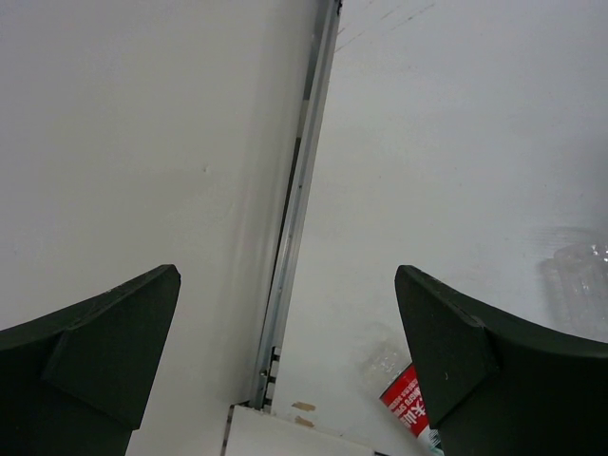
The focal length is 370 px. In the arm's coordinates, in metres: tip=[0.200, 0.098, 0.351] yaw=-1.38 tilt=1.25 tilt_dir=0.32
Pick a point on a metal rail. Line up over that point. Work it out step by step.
Metal rail: pixel (294, 228)
Going straight down, the gripper lands at: (407, 331)
Gap right in the image ≈ -0.165 m
Gap up in the image ≈ 0.168 m
Image right, in the arm's axes = (cos(yaw), sin(yaw)) = (cos(-1.38), sin(-1.38)) = (0.190, -0.982)
Image up, in the arm's axes = (-sin(yaw), cos(yaw)) = (0.982, 0.190)
Move = gap right × image right + gap up × image up = -0.165 × (0.190, -0.982) + 0.168 × (0.982, 0.190) = (0.134, 0.194) m
Goal = tip + move = (0.200, 0.098) + (0.134, 0.194) = (0.334, 0.292) m
Length of the move = √(0.134² + 0.194²) = 0.236 m
Lined up already (within 0.02 m)? 0.236 ≥ 0.02, so no
